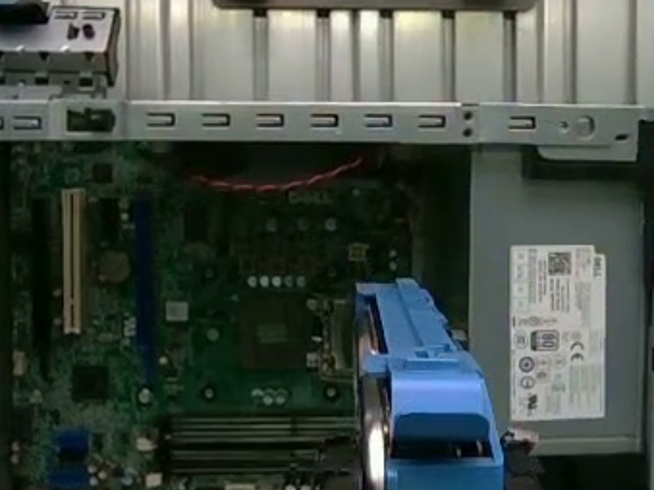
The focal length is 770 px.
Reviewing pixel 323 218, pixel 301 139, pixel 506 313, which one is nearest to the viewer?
pixel 301 139

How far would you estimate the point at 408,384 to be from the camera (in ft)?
0.472

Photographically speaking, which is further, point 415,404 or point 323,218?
point 323,218

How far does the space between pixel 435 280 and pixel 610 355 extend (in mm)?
118

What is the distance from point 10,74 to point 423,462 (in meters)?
0.293

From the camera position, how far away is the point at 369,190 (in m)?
0.469

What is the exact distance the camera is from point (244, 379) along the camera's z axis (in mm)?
481

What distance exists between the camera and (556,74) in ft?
1.571

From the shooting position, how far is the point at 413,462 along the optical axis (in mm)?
140

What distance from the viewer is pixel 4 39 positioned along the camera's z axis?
1.139 ft

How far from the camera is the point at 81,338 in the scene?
0.478 m

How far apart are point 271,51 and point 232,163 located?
0.575 feet

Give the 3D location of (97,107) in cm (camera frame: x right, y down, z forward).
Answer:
(-9.2, -5.6, 31.0)

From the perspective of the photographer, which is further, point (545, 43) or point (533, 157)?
point (545, 43)

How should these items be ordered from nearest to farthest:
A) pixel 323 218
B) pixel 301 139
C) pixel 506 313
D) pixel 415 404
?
pixel 415 404
pixel 301 139
pixel 506 313
pixel 323 218

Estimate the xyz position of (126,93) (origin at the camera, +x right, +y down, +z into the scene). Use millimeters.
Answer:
(-125, -95, 480)

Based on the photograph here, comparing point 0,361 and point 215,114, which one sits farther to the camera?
point 0,361

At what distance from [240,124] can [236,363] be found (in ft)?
0.691

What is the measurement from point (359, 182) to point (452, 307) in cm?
12.4

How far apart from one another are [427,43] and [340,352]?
0.662 ft

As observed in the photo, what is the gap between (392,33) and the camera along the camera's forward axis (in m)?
0.478

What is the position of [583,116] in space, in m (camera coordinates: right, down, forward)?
(0.108, -0.054, 0.312)

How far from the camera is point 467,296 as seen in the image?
13.28 inches
